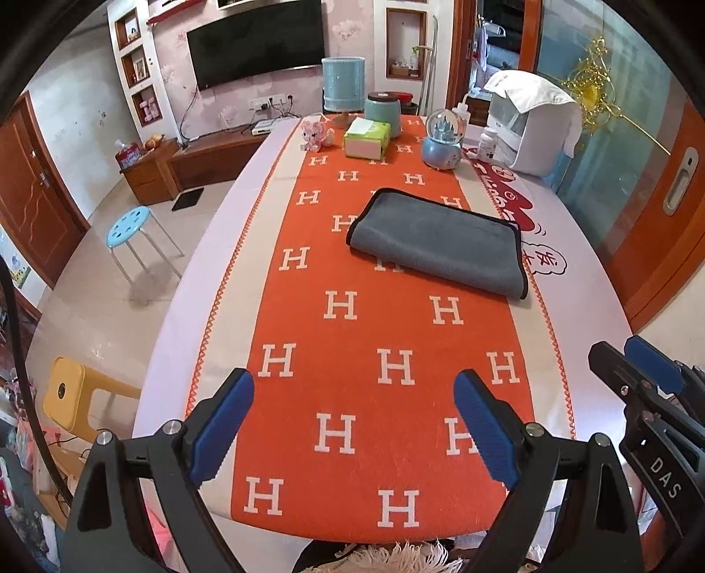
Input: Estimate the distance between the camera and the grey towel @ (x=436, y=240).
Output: 17.0 inches
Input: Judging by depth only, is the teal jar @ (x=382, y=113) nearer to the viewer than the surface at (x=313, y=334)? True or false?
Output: false
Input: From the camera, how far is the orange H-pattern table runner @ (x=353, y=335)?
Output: 13.9 inches
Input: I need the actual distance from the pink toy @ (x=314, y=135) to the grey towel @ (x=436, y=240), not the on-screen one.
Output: 18.4 inches
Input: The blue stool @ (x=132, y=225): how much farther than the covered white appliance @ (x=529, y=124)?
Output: 22.1 inches
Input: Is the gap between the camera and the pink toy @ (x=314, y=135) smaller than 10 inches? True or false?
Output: false
